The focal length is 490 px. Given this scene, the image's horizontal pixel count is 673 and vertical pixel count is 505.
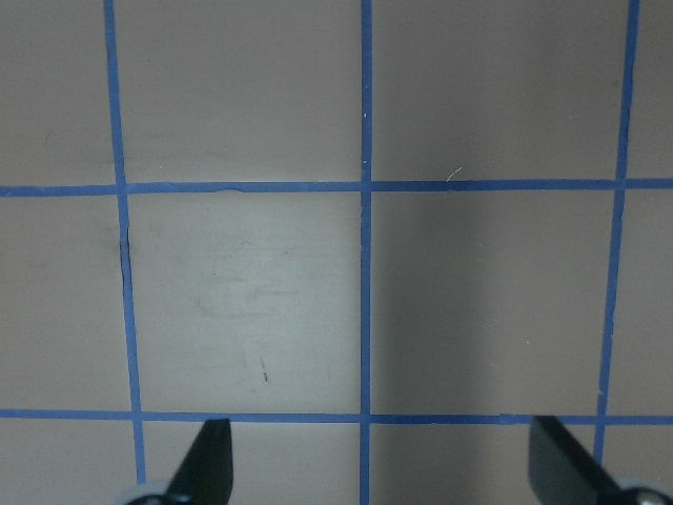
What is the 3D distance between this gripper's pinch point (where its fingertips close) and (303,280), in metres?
0.33

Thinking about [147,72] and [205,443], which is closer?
[205,443]

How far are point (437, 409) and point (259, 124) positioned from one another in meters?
0.34

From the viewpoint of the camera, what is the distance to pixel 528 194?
46.5 cm

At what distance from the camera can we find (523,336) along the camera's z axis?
48.6cm

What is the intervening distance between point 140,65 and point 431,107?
0.28m

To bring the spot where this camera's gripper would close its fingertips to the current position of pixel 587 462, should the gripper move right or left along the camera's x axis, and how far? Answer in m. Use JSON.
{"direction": "right", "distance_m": 0.047}

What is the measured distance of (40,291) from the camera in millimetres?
497

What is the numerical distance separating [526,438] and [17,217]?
0.56 meters

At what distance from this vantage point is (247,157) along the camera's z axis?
1.542 ft

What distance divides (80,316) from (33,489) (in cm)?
21.0

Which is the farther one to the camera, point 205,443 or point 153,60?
point 153,60

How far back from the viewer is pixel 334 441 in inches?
20.06

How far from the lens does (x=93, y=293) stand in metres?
0.49

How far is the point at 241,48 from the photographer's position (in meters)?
0.46

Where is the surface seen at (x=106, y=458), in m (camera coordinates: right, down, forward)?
(-0.252, 0.222, 0.522)

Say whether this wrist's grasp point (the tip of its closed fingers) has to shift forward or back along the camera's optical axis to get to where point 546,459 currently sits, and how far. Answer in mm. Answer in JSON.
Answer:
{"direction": "back", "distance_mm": 28}

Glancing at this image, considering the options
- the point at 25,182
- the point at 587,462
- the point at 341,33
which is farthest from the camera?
the point at 25,182

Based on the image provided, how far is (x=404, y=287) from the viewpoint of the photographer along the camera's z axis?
0.48 metres

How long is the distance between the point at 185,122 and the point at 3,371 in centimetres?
32.9

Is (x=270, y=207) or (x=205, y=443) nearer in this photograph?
(x=205, y=443)

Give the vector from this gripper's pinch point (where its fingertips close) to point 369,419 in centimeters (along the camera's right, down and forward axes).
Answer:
(1.8, 11.5, 34.4)

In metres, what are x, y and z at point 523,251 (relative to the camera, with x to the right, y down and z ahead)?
(0.177, 0.000, 0.474)

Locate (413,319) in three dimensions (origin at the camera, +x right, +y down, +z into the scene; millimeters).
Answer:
(73, 68, 487)

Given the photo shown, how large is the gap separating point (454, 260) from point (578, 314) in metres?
0.13

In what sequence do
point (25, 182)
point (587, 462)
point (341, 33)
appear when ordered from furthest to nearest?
point (25, 182) → point (341, 33) → point (587, 462)

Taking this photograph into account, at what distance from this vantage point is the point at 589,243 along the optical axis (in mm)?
470
